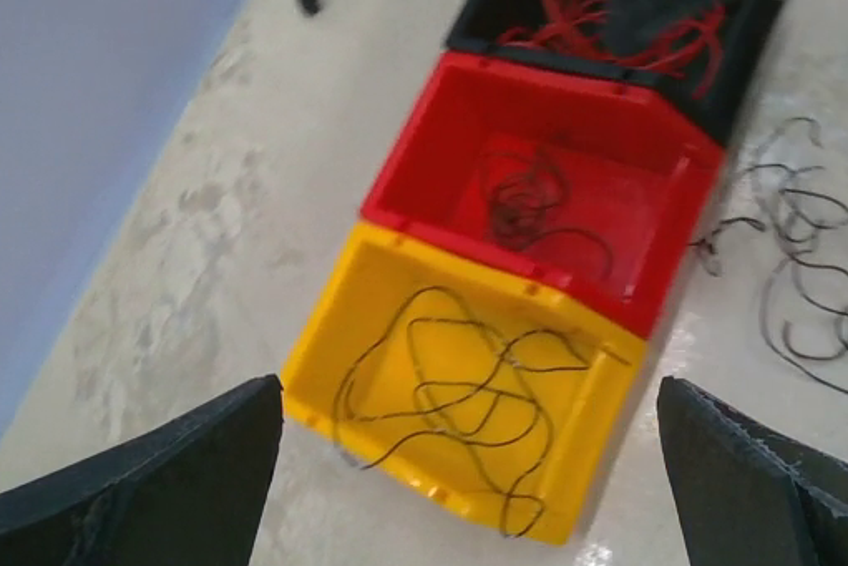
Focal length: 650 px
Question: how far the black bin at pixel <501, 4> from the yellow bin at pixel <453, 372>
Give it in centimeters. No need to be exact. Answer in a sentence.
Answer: The distance of the black bin at pixel <501, 4> from the yellow bin at pixel <453, 372> is about 24 centimetres.

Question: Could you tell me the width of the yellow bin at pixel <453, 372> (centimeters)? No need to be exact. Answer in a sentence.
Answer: To grasp the yellow bin at pixel <453, 372>, the gripper must open about 12 centimetres.

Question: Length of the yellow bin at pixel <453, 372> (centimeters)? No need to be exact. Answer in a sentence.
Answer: The real-world length of the yellow bin at pixel <453, 372> comes to approximately 18 centimetres.

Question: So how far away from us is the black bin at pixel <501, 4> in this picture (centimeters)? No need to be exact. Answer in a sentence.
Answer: Seen from the camera, the black bin at pixel <501, 4> lies at a depth of 42 centimetres.

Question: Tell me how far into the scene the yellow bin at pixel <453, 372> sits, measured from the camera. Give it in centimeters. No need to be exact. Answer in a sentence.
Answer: Relative to the camera, the yellow bin at pixel <453, 372> sits at a depth of 42 centimetres.

